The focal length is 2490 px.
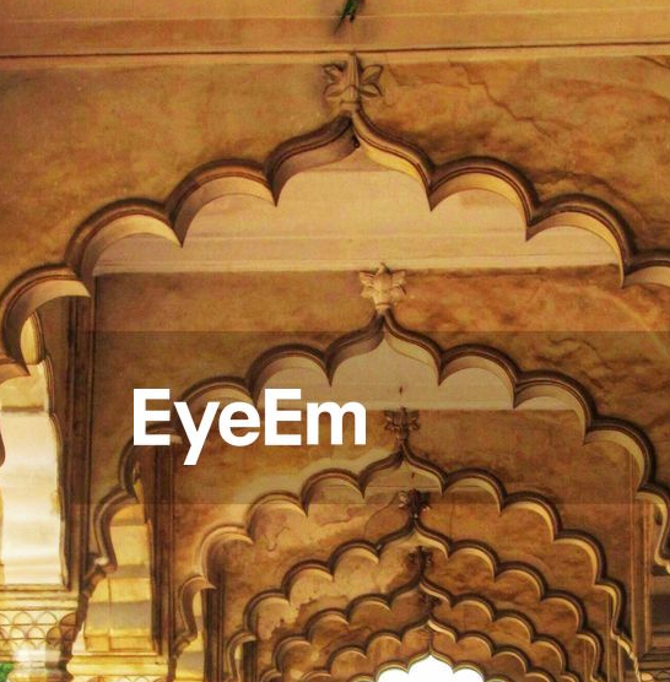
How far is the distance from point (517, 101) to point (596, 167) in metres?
0.58

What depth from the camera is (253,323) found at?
17.6 meters

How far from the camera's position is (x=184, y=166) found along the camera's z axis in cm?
1348

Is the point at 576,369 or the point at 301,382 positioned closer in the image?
the point at 576,369

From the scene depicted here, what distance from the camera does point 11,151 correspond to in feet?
44.3

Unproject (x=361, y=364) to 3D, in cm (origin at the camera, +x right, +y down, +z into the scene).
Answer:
(21, 19, 2021)

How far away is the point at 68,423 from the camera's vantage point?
55.9ft

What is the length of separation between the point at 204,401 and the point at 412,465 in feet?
13.4

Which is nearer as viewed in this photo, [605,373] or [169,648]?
[605,373]

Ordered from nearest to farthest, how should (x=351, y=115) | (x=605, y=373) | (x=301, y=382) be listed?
(x=351, y=115)
(x=605, y=373)
(x=301, y=382)

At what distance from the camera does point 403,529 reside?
81.6ft

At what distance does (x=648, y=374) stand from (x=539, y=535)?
8.35 metres

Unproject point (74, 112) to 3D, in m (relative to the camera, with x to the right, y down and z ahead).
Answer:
(-1.42, -1.24, 13.59)

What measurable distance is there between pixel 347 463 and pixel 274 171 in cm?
783

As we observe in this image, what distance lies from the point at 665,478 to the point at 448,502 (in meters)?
8.24

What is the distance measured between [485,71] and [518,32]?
0.98ft

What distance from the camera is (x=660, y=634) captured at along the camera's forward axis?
21.8 m

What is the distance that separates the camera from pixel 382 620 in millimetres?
30294

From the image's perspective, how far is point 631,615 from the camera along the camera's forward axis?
2195cm

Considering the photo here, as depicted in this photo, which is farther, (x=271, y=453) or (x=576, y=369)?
(x=271, y=453)

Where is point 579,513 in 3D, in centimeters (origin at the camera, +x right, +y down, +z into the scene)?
(208, 147, 2119)

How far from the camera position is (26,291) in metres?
13.4

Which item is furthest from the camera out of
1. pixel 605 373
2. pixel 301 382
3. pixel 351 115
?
pixel 301 382
